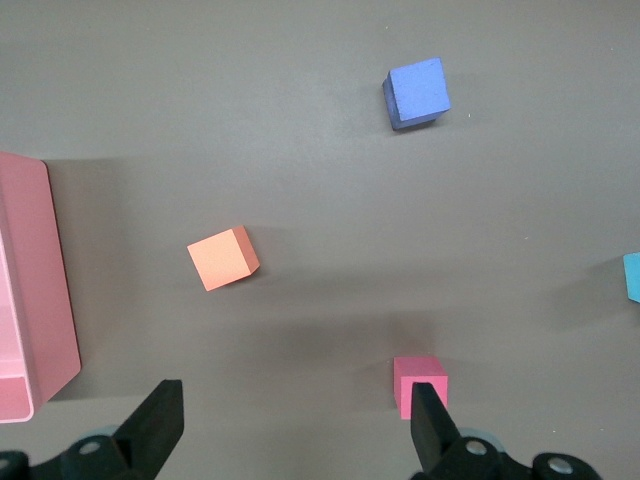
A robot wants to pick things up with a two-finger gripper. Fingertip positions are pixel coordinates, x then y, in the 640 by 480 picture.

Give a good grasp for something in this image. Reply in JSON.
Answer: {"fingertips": [[212, 225], [239, 285]]}

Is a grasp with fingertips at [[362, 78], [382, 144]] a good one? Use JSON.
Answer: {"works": false, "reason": "misses"}

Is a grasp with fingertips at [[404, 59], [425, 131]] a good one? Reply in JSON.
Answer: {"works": true}

